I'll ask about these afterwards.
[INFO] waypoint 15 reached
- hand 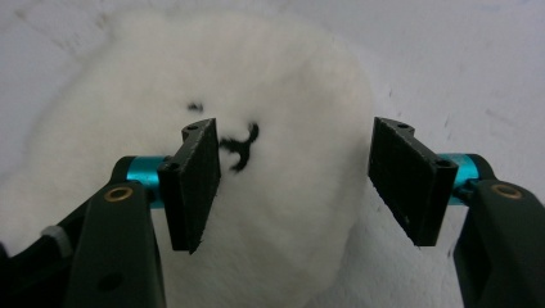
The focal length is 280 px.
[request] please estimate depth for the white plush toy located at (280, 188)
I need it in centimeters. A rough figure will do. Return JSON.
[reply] {"answer_cm": 11}
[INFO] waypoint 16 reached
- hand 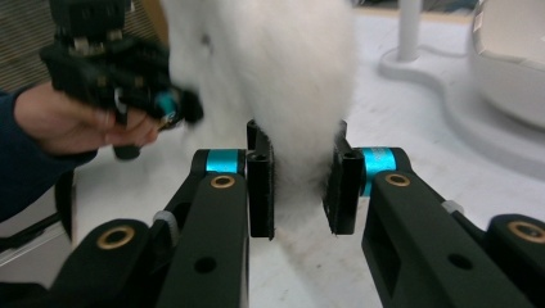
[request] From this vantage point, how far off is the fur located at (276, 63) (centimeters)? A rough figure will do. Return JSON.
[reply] {"answer_cm": 10}
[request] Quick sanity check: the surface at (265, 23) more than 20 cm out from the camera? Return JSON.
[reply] {"answer": false}
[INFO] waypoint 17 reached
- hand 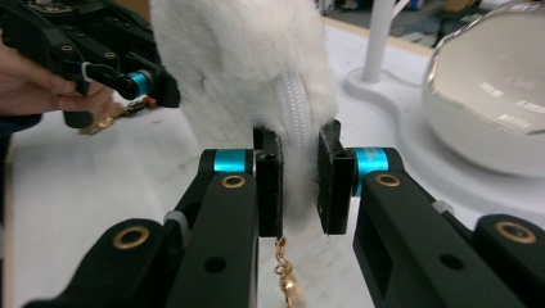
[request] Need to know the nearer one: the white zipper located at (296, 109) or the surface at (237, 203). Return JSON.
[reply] {"answer": "surface at (237, 203)"}
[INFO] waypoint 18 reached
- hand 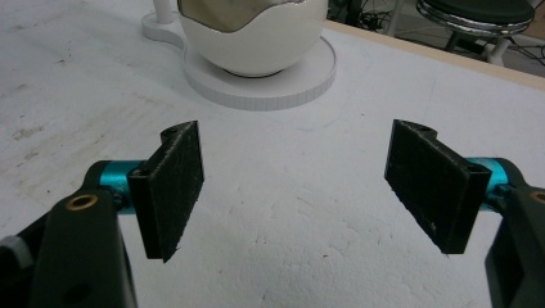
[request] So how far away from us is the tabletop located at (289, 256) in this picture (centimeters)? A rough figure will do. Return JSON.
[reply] {"answer_cm": 17}
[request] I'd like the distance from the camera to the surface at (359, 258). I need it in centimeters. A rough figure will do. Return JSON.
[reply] {"answer_cm": 17}
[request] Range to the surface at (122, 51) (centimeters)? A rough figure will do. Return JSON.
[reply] {"answer_cm": 32}
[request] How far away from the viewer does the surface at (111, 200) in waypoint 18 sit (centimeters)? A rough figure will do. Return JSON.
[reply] {"answer_cm": 7}
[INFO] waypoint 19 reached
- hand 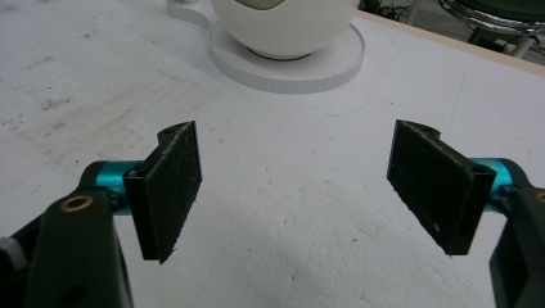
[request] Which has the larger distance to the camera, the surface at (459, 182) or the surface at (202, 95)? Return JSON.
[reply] {"answer": "surface at (202, 95)"}
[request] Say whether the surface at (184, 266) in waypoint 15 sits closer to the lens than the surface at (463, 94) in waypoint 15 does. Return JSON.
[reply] {"answer": true}
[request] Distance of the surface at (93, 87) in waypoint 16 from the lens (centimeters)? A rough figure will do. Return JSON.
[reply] {"answer_cm": 19}
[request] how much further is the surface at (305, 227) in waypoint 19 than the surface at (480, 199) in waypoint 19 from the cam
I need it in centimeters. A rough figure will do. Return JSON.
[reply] {"answer_cm": 10}
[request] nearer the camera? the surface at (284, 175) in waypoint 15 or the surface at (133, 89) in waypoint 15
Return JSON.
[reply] {"answer": "surface at (284, 175) in waypoint 15"}
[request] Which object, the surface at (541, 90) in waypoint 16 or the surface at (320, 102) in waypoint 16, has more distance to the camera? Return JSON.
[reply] {"answer": "surface at (541, 90) in waypoint 16"}
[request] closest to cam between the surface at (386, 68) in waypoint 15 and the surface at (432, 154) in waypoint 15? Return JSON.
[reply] {"answer": "surface at (432, 154) in waypoint 15"}
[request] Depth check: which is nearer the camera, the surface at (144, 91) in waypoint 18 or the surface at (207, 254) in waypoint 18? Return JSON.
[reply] {"answer": "surface at (207, 254) in waypoint 18"}
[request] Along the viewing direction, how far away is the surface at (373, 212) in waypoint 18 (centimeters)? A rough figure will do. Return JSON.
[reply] {"answer_cm": 19}
